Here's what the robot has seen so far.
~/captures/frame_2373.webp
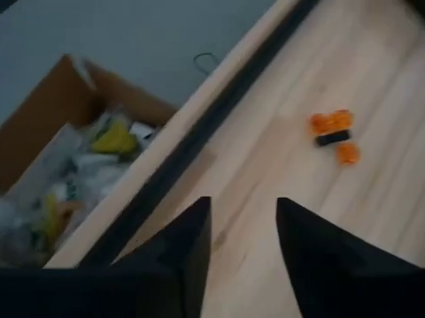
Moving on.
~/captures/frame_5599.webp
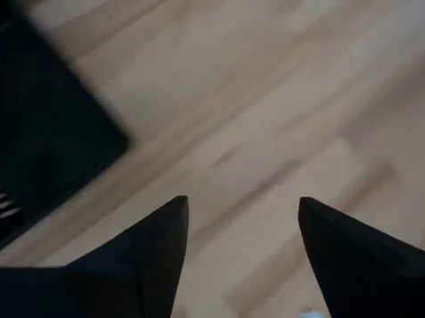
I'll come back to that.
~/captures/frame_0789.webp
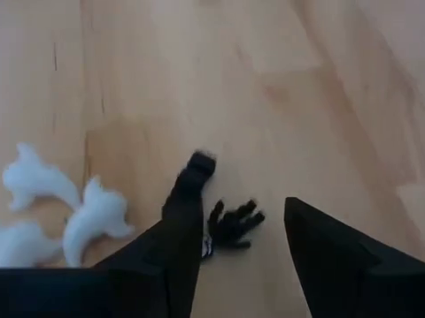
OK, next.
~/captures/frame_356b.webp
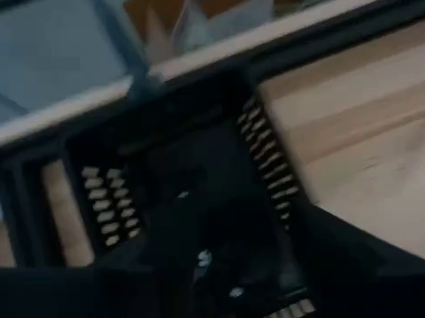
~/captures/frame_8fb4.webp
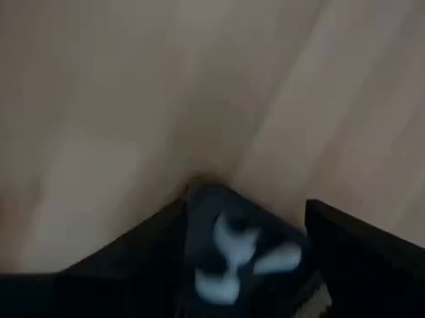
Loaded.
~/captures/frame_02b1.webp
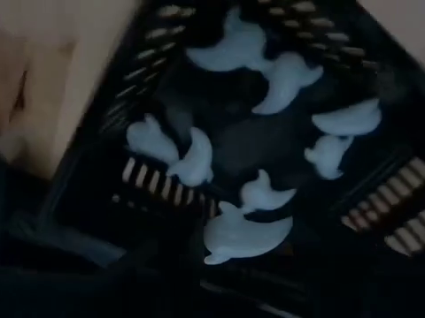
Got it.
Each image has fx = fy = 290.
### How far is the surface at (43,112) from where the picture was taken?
13.6cm.

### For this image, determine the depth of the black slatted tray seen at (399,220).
13.5cm.

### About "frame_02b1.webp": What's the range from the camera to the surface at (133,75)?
8.9cm.

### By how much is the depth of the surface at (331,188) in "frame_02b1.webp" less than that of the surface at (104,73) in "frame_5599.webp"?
8.2cm.

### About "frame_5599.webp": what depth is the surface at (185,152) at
24.0cm.

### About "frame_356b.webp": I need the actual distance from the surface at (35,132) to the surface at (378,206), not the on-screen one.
23.8cm.

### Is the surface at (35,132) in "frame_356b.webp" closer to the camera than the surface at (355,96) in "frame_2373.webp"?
Yep.

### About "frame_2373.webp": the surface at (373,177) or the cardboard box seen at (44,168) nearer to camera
The surface at (373,177).

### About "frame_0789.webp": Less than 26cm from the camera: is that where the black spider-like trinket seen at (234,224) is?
Yep.

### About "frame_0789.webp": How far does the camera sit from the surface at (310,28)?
18.2cm.

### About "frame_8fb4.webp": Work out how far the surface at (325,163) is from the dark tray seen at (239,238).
7.3cm.

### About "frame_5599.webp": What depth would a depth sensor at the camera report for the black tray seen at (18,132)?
21.8cm.

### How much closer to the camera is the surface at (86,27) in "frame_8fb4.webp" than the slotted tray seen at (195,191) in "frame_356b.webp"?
6.7cm.

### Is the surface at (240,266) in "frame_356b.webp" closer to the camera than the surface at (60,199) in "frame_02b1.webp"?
Nope.

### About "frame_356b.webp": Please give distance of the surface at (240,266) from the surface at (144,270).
14.2cm.

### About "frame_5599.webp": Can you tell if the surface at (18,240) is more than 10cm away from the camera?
Yep.

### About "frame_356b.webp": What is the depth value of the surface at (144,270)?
5.5cm.

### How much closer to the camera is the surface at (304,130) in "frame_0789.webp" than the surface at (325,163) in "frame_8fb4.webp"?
3.3cm.

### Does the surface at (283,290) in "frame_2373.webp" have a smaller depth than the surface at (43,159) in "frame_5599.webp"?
Nope.

